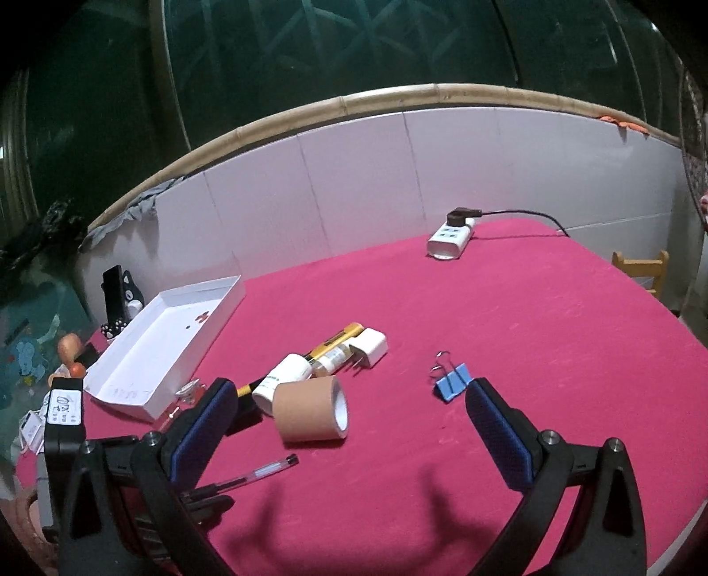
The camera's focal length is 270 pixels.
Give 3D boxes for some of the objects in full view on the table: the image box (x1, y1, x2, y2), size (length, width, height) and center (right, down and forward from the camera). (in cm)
brown tape roll: [273, 376, 348, 443], [5.3, 4.1, 5.1], [-3.2, 10.5, 20.1] cm
white power adapter: [346, 328, 388, 368], [3.3, 2.9, 2.6], [1.5, 6.4, 27.2] cm

